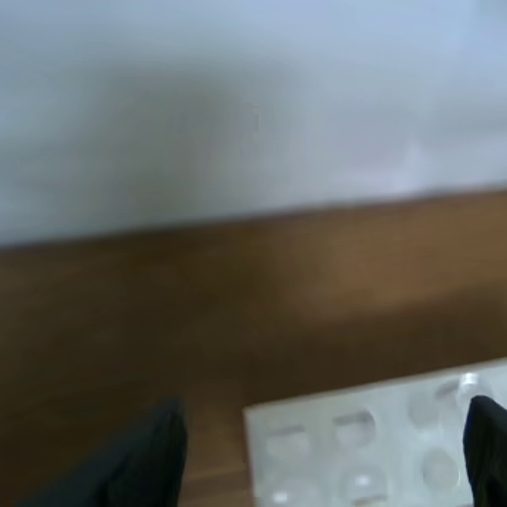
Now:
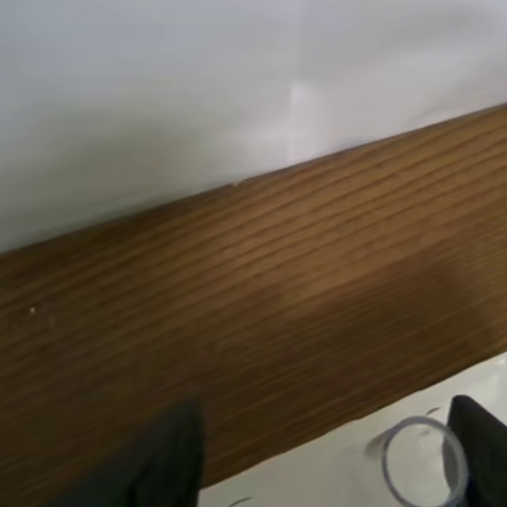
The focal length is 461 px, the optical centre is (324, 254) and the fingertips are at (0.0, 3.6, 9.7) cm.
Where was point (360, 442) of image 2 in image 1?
[424, 391]
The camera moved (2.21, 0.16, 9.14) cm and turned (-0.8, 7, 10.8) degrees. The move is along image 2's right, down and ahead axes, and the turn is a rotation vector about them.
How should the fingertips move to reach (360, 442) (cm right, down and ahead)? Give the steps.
Match in image 1: (424, 391)
Lens distortion: small
With the camera's turn undone = (424, 391) rotated by (0.8, -7, -10.8) degrees = (389, 366)
Shift in y = 366 - 442 = -76 px
Pixels from centre = 366 - 254 = 112 px
Depth = (focal length * move down - pixels from centre * move ahead) / shift = (461 * 0.16 - 112 * 9.14) / (-76) = (73.76 - 1023.68) / (-76) = -949.92 / (-76) = 12.5 cm
Right of the camera = (x - centre x) * depth / focal length = (360 - 324) * 12.5 / 461 = 1.0 cm
Down from the camera = (y - centre y) * depth / focal length = (442 - 254) * 12.5 / 461 = 5.1 cm
Offset = (right, down, depth) - fingertips = (1.0, 5.1, 12.5) - (0.0, 3.6, 9.7) = (1.0, 1.5, 2.8) cm
Would closing now pinch that exact spot? no
